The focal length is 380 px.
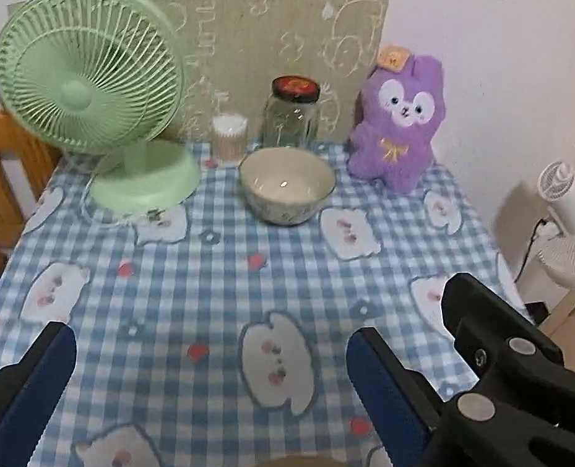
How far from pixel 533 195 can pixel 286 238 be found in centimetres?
74.5

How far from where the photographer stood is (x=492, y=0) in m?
0.49

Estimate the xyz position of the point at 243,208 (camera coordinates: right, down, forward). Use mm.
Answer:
(-61, -35, 531)

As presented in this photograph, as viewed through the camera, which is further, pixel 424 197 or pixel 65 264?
pixel 424 197

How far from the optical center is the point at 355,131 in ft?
1.95

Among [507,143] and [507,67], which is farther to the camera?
[507,143]

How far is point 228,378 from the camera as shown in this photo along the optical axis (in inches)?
14.07

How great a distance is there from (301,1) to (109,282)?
474 mm

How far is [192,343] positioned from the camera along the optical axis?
37.7 centimetres

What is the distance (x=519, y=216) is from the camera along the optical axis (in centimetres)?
89.1

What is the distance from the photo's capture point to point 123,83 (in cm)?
32.3

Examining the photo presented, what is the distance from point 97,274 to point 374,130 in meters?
0.45

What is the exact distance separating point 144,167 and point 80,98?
8.42 inches

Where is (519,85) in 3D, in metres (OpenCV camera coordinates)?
(0.482, -0.281, 0.620)

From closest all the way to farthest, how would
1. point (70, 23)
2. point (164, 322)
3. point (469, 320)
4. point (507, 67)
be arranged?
point (469, 320)
point (70, 23)
point (164, 322)
point (507, 67)

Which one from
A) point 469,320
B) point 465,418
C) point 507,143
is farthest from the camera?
point 507,143

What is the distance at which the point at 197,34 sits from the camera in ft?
1.65

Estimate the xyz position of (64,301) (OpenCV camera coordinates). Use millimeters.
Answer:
(-255, 82, 382)

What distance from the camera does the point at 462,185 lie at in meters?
0.79

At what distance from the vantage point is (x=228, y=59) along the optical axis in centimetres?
54.0

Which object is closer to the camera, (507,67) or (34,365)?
(34,365)

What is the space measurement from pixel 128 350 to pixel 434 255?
413 millimetres

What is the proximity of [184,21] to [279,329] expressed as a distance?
1.463 feet
